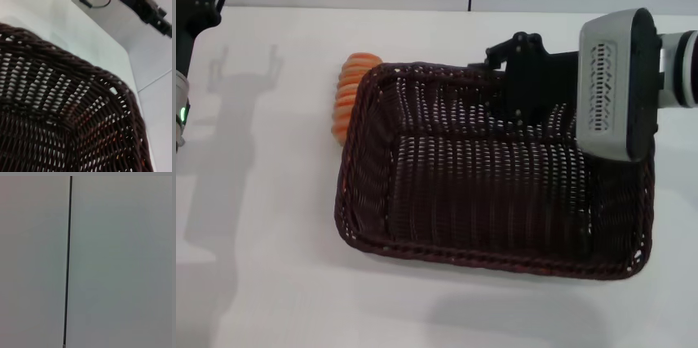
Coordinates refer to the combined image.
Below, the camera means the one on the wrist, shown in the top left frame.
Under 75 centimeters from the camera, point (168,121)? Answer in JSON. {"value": true}
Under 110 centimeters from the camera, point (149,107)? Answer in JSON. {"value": true}
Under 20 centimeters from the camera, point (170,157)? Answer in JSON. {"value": false}
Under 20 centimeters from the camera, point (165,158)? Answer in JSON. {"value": false}
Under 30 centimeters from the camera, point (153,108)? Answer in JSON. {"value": false}
